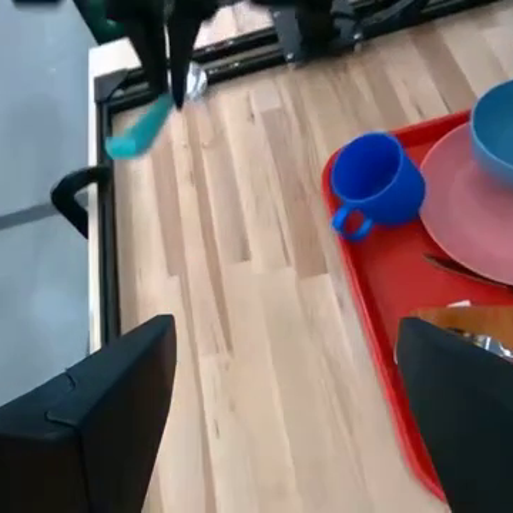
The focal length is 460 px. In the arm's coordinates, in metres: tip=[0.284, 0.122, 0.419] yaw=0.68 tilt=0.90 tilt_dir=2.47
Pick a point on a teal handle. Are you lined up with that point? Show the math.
Teal handle: at (127, 144)
Spot straight below the gripper: (377, 479)
Gap right in the picture ≈ -0.104 m
Gap up in the picture ≈ 0.152 m
Picture right, in the arm's axes = (cos(yaw), sin(yaw)) = (cos(0.68), sin(0.68)) = (0.778, 0.629)
Picture up, in the arm's axes = (-sin(yaw), cos(yaw)) = (-0.629, 0.778)
Move = gap right · picture right + gap up · picture up = -0.104 · (0.778, 0.629) + 0.152 · (-0.629, 0.778) = (-0.177, 0.053) m
Goal = tip + move = (0.284, 0.122) + (-0.177, 0.053) = (0.107, 0.175) m
Length of the move = √((-0.177)² + 0.053²) = 0.185 m
Lined up (within 0.02 m)? 0.185 ≥ 0.02, so no
